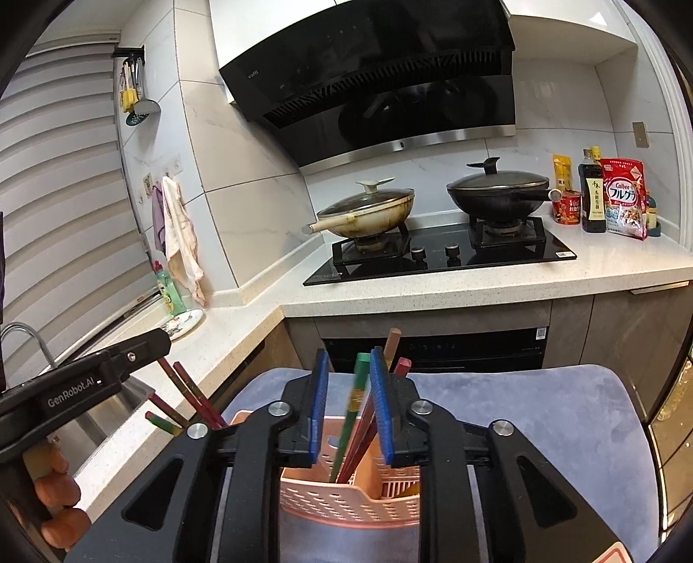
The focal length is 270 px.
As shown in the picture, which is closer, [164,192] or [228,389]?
[228,389]

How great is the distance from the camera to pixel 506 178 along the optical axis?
0.57 meters

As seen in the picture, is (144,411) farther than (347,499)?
Yes

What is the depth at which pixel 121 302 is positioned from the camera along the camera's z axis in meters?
0.74

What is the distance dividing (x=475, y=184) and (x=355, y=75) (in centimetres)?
47.0

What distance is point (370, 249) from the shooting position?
0.85 meters

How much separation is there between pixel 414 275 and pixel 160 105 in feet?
3.13

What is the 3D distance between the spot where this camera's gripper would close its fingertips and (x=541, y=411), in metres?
0.33

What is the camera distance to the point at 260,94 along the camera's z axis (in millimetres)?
671

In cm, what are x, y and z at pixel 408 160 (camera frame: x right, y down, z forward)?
(23.9, -51.7, 95.7)

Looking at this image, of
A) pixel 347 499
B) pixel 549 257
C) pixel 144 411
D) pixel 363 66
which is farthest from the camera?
pixel 363 66

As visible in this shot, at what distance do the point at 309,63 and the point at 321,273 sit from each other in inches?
26.36

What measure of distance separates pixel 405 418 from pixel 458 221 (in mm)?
1043

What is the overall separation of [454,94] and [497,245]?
20.67 inches

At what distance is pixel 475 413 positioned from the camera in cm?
31.6

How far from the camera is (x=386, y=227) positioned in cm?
76.9

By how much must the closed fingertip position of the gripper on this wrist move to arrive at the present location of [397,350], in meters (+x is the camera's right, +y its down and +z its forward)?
(0.125, 0.113, 0.535)

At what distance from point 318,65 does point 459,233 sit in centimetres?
70.7

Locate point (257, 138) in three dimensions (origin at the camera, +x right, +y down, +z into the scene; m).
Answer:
(-0.337, -0.569, 0.845)

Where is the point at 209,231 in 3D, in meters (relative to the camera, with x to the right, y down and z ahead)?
(-0.403, -0.173, 0.694)

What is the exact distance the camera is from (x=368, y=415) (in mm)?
160

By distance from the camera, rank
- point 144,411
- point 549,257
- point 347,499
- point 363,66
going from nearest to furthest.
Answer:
point 347,499 < point 144,411 < point 549,257 < point 363,66

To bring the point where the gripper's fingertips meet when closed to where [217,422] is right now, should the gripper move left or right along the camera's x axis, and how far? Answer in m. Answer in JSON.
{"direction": "left", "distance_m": 0.122}

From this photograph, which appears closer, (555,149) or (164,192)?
(164,192)

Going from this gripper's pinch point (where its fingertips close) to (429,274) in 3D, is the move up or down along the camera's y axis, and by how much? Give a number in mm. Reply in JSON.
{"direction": "up", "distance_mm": 76}

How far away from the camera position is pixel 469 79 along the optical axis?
0.59 m

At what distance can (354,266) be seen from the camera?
80.6 centimetres
